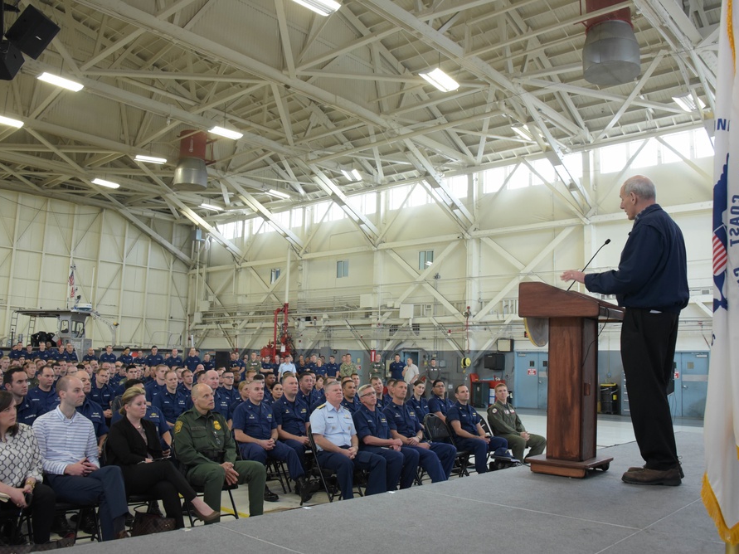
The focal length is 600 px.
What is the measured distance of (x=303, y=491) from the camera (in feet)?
20.0

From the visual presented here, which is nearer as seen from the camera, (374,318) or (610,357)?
(610,357)

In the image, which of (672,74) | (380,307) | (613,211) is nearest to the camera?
(672,74)

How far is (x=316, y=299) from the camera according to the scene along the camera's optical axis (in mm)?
23613

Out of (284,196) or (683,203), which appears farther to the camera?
(284,196)

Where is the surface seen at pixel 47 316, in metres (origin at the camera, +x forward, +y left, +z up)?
(19.84, 10.52, -1.29)

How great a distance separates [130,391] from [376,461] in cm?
229

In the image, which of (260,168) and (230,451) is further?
(260,168)

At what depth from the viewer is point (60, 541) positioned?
12.6 ft

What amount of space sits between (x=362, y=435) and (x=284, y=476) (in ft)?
6.29

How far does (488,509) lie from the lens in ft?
7.52

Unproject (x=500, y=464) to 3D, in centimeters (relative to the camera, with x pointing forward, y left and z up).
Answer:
(724, -159, -227)

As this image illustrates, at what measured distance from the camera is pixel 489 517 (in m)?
2.17

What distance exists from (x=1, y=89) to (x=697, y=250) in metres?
18.2

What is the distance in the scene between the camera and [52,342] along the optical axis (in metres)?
19.4

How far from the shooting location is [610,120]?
15298 millimetres

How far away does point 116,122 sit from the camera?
58.6ft

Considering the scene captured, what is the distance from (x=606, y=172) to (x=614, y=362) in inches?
211

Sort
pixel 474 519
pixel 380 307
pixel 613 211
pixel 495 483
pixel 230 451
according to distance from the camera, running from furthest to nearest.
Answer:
1. pixel 380 307
2. pixel 613 211
3. pixel 230 451
4. pixel 495 483
5. pixel 474 519

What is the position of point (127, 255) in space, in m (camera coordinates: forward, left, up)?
(27.02, 10.81, 0.98)

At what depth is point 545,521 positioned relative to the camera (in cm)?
212

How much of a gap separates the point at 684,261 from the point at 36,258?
1037 inches

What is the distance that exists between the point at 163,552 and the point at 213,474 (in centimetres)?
312
